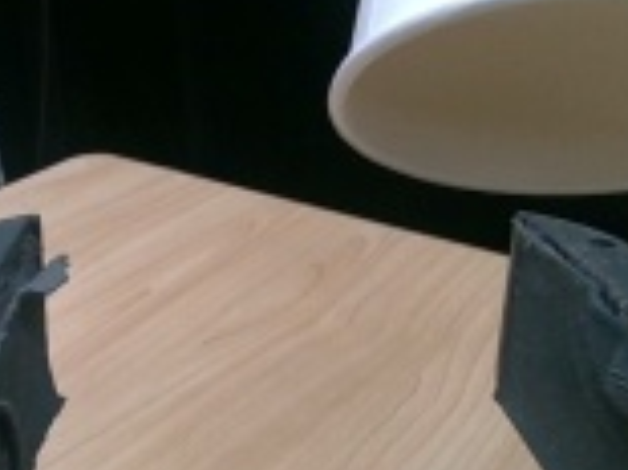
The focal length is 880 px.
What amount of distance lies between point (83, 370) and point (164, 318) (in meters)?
0.057

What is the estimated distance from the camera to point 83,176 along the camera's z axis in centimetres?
59.8

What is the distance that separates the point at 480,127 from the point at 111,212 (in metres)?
0.400

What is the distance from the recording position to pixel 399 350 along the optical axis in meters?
0.415

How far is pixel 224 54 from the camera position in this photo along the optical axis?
134.8cm

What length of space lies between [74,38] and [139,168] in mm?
858

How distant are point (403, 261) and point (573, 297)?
0.401m

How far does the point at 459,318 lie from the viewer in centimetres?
44.1

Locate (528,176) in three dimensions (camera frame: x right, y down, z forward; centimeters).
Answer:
(4.4, -1.2, 19.4)

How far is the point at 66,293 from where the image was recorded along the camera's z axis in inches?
17.85

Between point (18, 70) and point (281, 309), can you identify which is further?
point (18, 70)

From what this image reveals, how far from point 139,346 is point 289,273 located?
10.2cm

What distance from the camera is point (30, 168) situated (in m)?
1.475

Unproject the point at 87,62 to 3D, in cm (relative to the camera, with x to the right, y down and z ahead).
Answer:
(-37.4, -28.3, 140.6)

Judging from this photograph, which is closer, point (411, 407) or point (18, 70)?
point (411, 407)

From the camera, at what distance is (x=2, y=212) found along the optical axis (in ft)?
1.794

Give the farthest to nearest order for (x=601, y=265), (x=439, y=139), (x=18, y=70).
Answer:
(x=18, y=70)
(x=439, y=139)
(x=601, y=265)

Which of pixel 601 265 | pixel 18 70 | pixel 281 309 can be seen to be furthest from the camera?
pixel 18 70

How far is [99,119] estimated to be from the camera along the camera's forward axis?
4.767 ft

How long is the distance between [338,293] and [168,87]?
40.92 inches

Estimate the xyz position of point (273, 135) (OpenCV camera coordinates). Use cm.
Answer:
(-6.7, -15.3, 135.9)

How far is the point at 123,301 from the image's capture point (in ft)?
1.474

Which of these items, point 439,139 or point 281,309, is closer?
point 439,139
